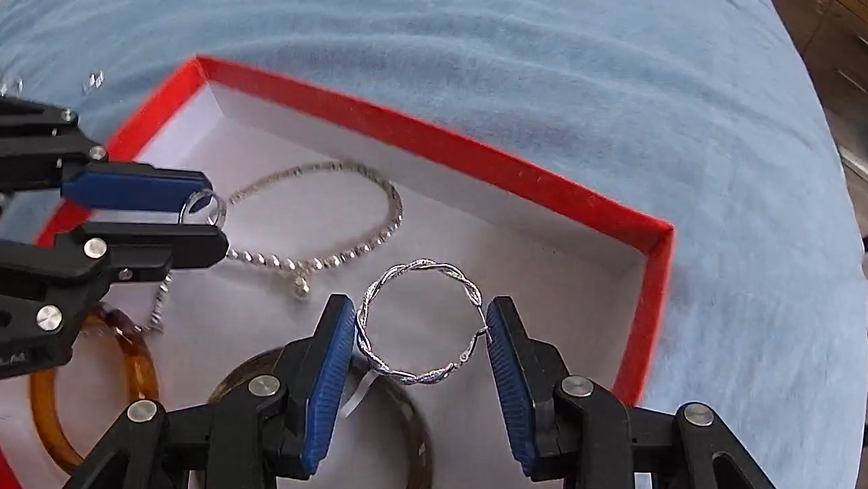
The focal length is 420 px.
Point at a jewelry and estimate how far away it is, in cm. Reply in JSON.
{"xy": [397, 271], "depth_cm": 14.1}
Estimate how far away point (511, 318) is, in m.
0.10
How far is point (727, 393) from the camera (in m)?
0.11
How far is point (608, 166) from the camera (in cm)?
15.8
